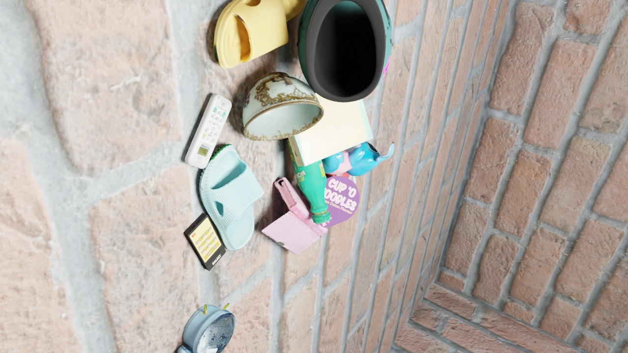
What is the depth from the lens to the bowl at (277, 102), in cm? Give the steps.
Edges: (242, 112), (323, 112)
True size across the view ~ 15.7 cm
Size in pixels = 323 - 242 = 81 px
Focal length ~ 450 px
Distance = focal length * true size / size in pixels = 450 * 15.7 / 81 = 87.2 cm
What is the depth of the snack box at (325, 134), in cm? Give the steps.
Edges: (288, 140), (365, 109)
True size across the view ~ 18.4 cm
Size in pixels = sqrt((365 - 288)**2 + (140 - 109)**2) = 83 px
Distance = focal length * true size / size in pixels = 450 * 18.4 / 83 = 99.8 cm
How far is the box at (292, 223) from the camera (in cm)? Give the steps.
Edges: (273, 183), (318, 239)
True size across the view ~ 18.2 cm
Size in pixels = sqrt((318 - 273)**2 + (239 - 183)**2) = 72 px
Distance = focal length * true size / size in pixels = 450 * 18.2 / 72 = 113.8 cm
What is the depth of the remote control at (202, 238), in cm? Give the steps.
Edges: (194, 221), (218, 261)
True size across the view ~ 9.5 cm
Size in pixels = sqrt((218 - 194)**2 + (261 - 221)**2) = 47 px
Distance = focal length * true size / size in pixels = 450 * 9.5 / 47 = 91.0 cm
